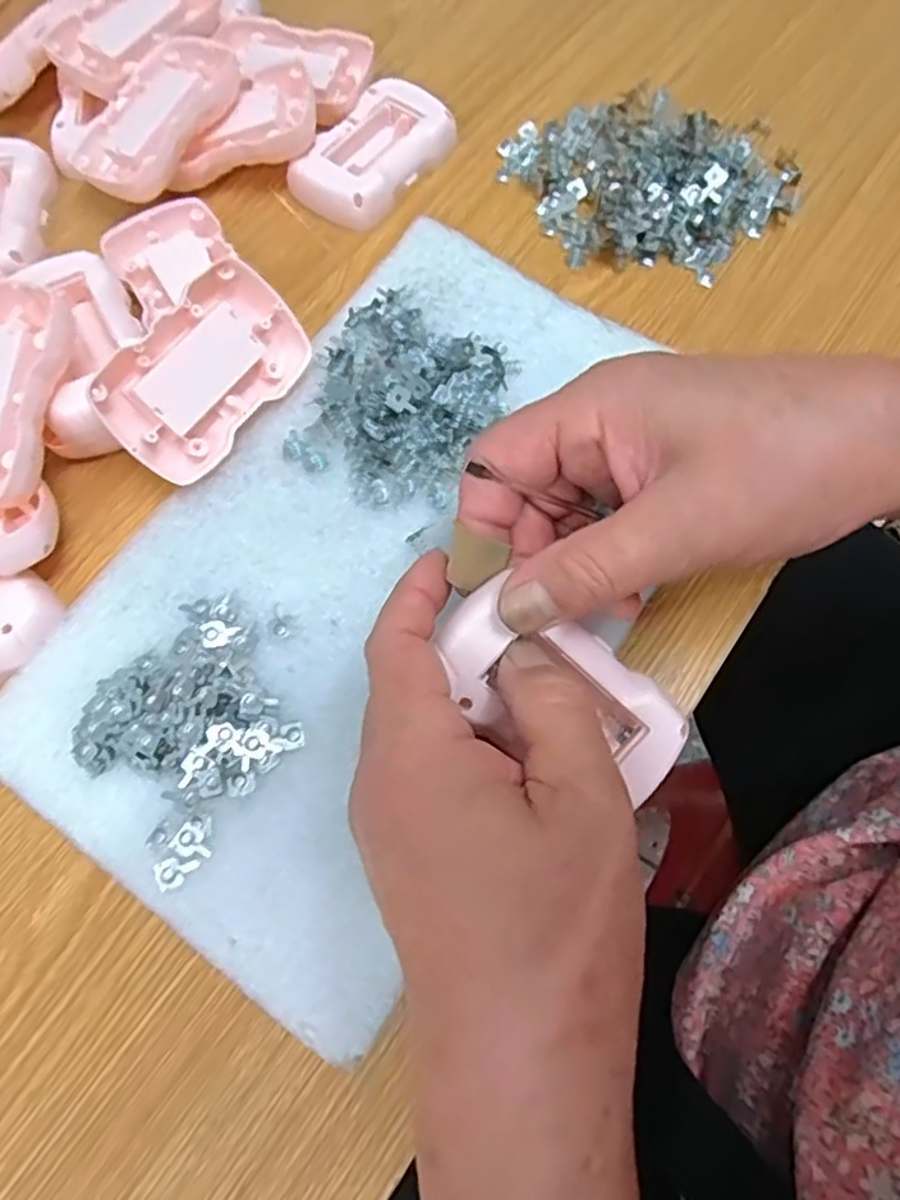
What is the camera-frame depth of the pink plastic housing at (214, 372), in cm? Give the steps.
Edges: (280, 298), (127, 451)
True span parallel to the image plane ≈ 9.0 cm
Span in pixels = √((280 - 127)² + (451 - 298)²) = 216 px
Focal length ≈ 720 px
Depth = focal length × true span / span in pixels = 720 × 9.0 / 216 = 30.0 cm
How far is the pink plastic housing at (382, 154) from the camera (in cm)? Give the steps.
Edges: (312, 212), (433, 95)
True span parallel to the image plane ≈ 8.6 cm
Span in pixels = √((433 - 312)² + (212 - 95)²) = 168 px
Depth = focal length × true span / span in pixels = 720 × 8.6 / 168 = 36.9 cm
